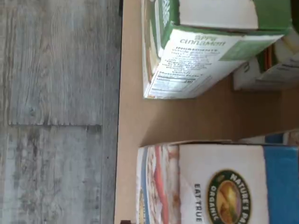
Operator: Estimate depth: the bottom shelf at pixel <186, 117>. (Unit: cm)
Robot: 34.2 cm
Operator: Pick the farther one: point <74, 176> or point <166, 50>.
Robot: point <74, 176>
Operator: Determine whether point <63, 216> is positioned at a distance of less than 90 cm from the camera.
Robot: yes
